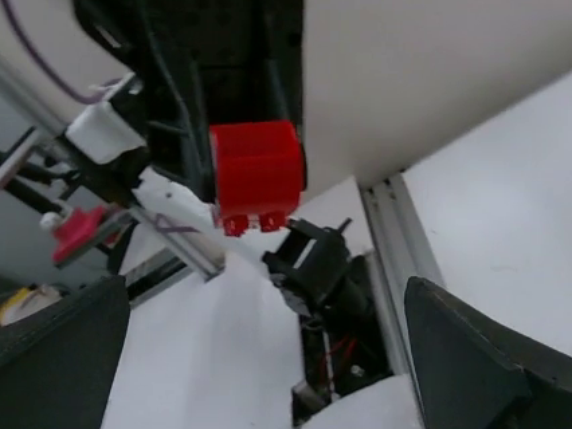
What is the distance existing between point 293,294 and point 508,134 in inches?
14.94

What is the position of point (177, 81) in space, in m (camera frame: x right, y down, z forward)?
(-0.047, -0.058, 0.228)

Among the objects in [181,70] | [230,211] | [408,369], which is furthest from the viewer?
[408,369]

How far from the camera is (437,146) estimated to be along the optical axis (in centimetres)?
83.5

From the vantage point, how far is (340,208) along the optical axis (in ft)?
2.701

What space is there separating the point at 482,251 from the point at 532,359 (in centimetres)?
54.2

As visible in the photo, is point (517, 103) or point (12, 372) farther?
point (517, 103)

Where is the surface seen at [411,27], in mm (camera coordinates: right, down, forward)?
(176, -262, 738)

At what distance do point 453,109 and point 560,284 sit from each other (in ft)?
1.233

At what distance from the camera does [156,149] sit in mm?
266

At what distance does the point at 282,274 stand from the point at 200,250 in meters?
0.414

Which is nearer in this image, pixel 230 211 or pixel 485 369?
pixel 485 369

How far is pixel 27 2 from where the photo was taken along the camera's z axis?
67.8 cm

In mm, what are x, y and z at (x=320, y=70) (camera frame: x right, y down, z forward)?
(50, -210, 770)

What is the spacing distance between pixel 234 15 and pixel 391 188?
56.8 cm

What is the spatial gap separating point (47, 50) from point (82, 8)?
1.475 ft

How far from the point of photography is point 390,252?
697 mm

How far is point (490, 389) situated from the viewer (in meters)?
0.086

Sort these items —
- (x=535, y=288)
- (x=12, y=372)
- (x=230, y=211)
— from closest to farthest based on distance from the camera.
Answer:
(x=12, y=372)
(x=230, y=211)
(x=535, y=288)

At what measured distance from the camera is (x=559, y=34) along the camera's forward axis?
2.434 ft

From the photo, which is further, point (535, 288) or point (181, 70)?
point (535, 288)

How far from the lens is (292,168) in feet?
0.651

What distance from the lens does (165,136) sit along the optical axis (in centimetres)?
26.2
